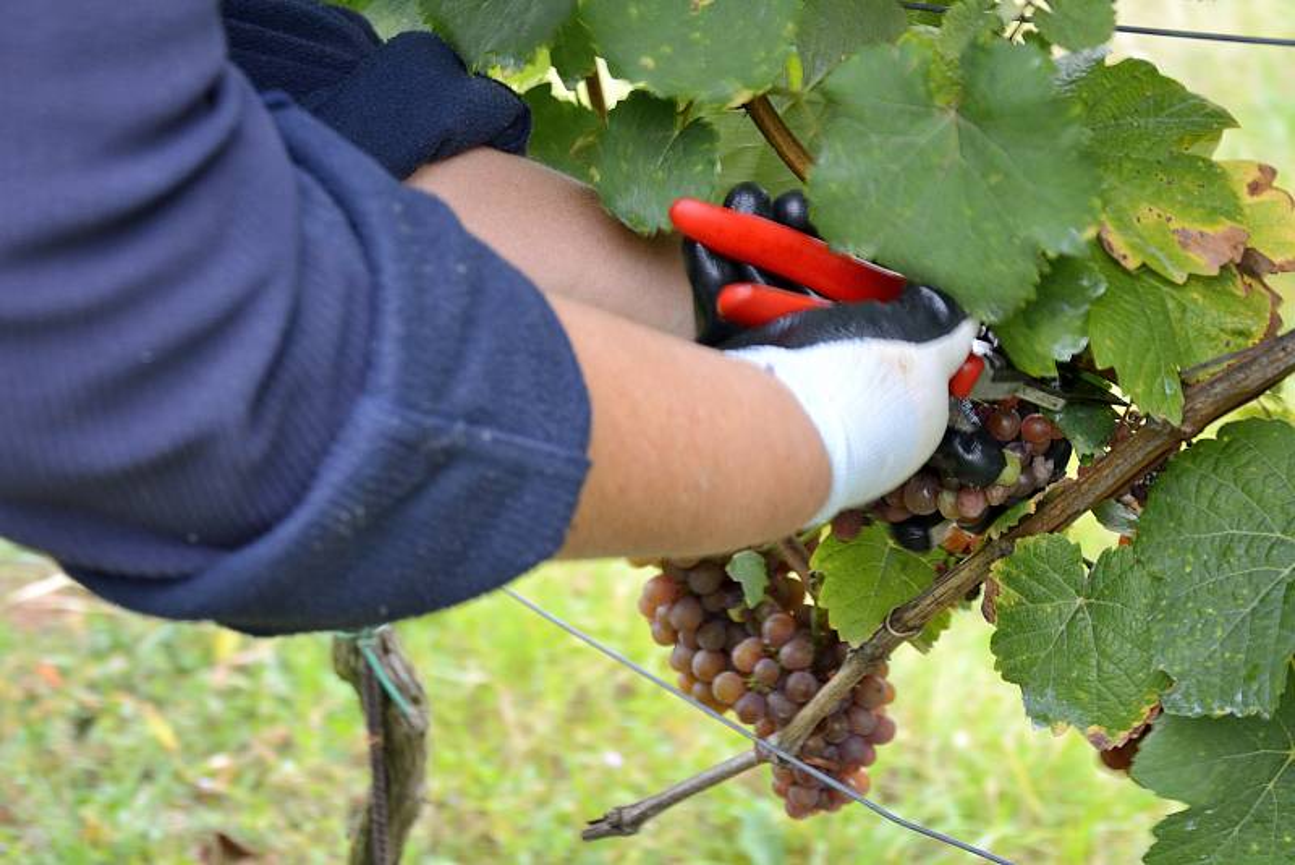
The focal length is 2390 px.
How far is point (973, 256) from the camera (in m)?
1.024
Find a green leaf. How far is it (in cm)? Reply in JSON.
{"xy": [952, 170], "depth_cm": 102.9}
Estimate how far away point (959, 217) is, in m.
1.026
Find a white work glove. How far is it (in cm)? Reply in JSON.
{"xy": [870, 384], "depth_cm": 98.6}
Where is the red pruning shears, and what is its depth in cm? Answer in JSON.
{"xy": [793, 266], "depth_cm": 107.2}
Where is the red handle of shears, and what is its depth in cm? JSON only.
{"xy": [790, 302], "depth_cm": 105.4}
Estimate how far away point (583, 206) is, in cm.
117.4
